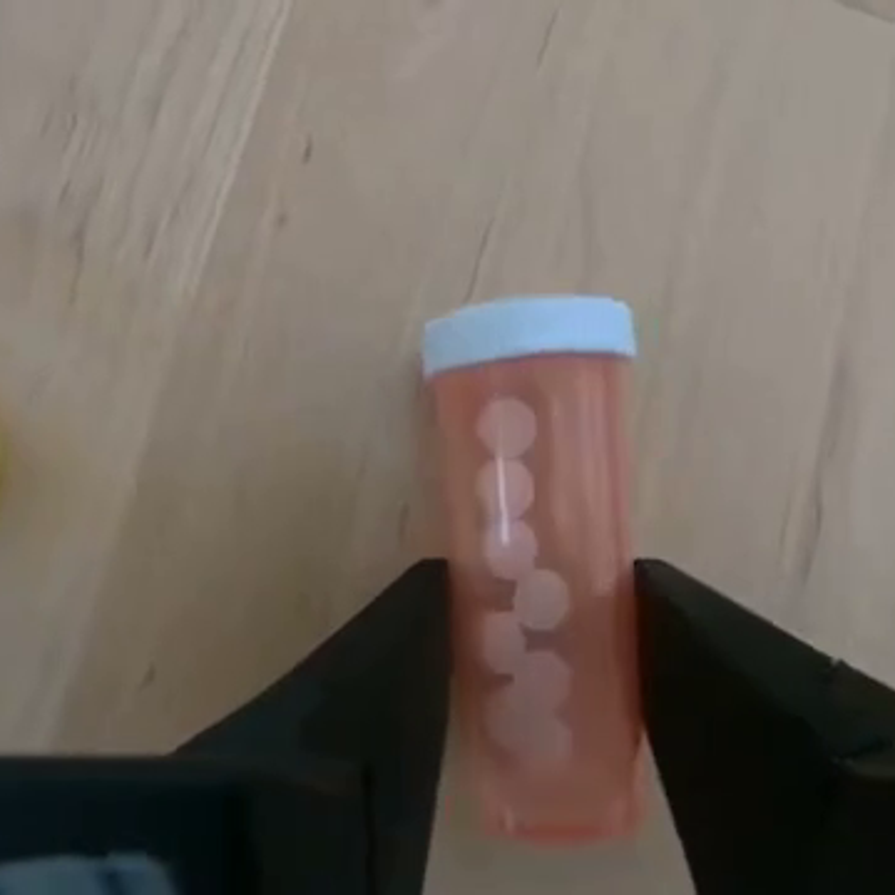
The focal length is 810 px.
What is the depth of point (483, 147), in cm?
11.8
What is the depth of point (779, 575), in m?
0.119
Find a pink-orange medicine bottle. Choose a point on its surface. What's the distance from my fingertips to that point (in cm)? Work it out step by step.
Where the fingertips would meet: at (536, 588), depth ≈ 10.9 cm
Pink-orange medicine bottle: at (523, 356), depth ≈ 9.7 cm
Ahead = object depth - fingertip depth = 9.7 - 10.9 = -1.2 cm
Right of the fingertips ≈ -0.3 cm
Down from the fingertips ≈ -3.0 cm
Straight-line distance = √(ahead² + right² + down²) = √((-1.2)² + (-0.3)² + (-3.0)²) = 3.2 cm
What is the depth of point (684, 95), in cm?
12.5
